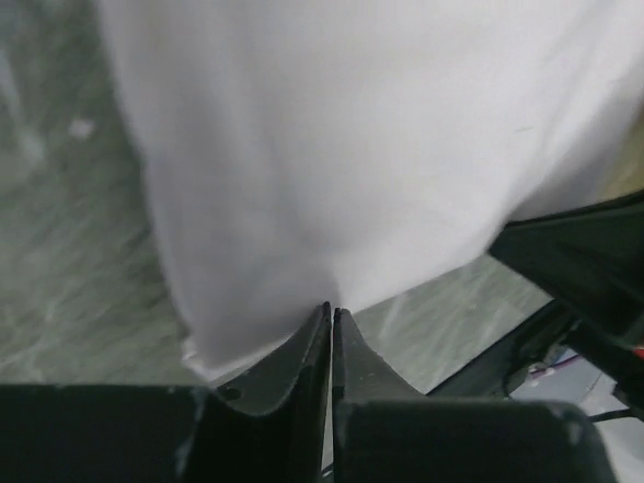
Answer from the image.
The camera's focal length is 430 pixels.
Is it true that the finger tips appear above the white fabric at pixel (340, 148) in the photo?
No
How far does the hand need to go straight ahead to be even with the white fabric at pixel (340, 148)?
Approximately 0.036 meters
